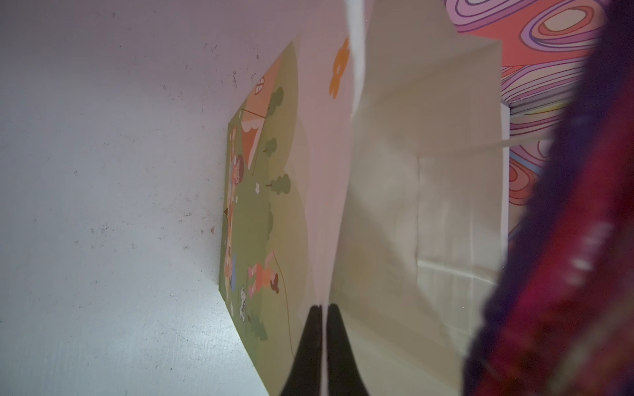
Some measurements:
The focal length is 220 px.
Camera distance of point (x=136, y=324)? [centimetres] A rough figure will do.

Depth: 26 cm.

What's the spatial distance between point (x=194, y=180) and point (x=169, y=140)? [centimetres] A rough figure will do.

Looks like 5 cm.

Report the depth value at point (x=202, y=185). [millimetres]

Approximately 293 mm.

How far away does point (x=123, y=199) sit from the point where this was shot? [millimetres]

It's 255 mm away.

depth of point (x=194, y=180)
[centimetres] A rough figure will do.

Estimated at 29 cm.

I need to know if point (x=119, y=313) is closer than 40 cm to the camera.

yes

